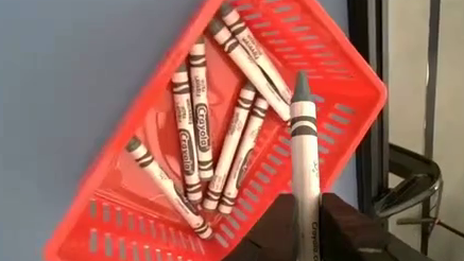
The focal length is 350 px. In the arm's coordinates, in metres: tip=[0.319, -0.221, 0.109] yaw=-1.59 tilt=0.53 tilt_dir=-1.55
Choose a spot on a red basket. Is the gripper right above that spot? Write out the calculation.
Red basket: at (105, 245)
Going straight down, the gripper lands at: (196, 134)
Gap right in the image ≈ -0.055 m
Gap up in the image ≈ -0.038 m
Image right, in the arm's axes = (cos(yaw), sin(yaw)) = (cos(-1.59), sin(-1.59)) = (-0.019, -1.000)
Image up, in the arm's axes = (-sin(yaw), cos(yaw)) = (1.000, -0.019)
Move = gap right × image right + gap up × image up = -0.055 × (-0.019, -1.000) + (-0.038) × (1.000, -0.019) = (-0.037, 0.056) m
New position = tip + move = (0.319, -0.221) + (-0.037, 0.056) = (0.282, -0.165) m
Distance to move = √((-0.037)² + 0.056²) = 0.067 m
Lined up (within 0.02 m)? 0.067 ≥ 0.02, so no
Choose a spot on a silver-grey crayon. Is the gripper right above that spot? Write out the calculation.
Silver-grey crayon: at (305, 169)
Going straight down, the gripper lands at: (196, 134)
Gap right in the image ≈ -0.002 m
Gap up in the image ≈ 0.016 m (as if seen from straight overhead; perspective puts the point's pixel below the landing spot)
Image right, in the arm's axes = (cos(yaw), sin(yaw)) = (cos(-1.59), sin(-1.59)) = (-0.019, -1.000)
Image up, in the arm's axes = (-sin(yaw), cos(yaw)) = (1.000, -0.019)
Move = gap right × image right + gap up × image up = -0.002 × (-0.019, -1.000) + 0.016 × (1.000, -0.019) = (0.016, 0.002) m
New position = tip + move = (0.319, -0.221) + (0.016, 0.002) = (0.335, -0.219) m
Distance to move = √(0.016² + 0.002²) = 0.016 m
Lined up (within 0.02 m)? 0.016 < 0.02, so yes
